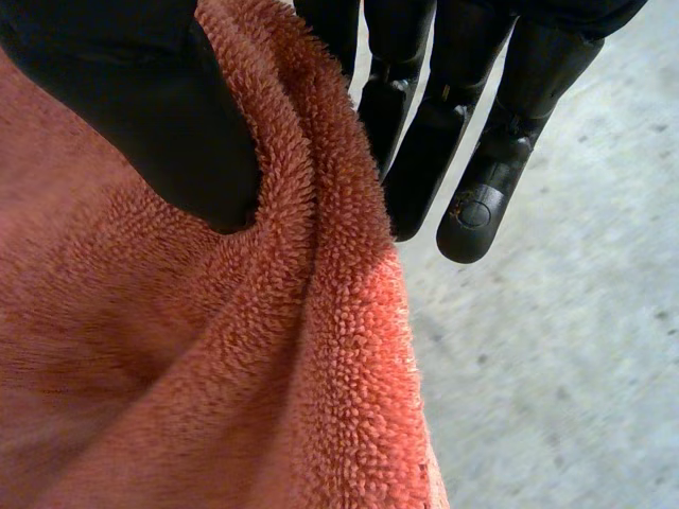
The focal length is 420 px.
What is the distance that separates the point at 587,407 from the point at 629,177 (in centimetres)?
34.5

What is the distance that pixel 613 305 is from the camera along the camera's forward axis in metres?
0.552

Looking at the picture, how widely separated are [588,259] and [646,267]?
8.0 centimetres

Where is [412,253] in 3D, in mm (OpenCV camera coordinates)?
(104, 4, 572)

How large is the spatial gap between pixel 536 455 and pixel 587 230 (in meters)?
0.309

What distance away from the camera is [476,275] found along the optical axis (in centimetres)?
56.6

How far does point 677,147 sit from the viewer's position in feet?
2.059

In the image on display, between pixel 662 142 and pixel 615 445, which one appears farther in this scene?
pixel 662 142

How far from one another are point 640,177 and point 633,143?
0.054m

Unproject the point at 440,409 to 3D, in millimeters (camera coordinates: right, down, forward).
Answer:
(128, 194, 508)

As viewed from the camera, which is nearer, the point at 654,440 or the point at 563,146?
the point at 654,440

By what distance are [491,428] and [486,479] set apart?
57 mm

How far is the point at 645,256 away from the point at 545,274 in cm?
14.5

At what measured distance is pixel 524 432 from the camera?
19.82 inches

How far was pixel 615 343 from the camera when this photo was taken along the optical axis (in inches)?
21.17

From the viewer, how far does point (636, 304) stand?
55.3cm

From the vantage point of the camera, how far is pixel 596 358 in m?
0.532

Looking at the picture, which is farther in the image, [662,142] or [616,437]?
[662,142]

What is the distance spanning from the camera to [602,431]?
0.506 metres

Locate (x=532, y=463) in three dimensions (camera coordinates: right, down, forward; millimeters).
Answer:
(233, 253, 492)

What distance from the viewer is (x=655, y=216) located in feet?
1.940
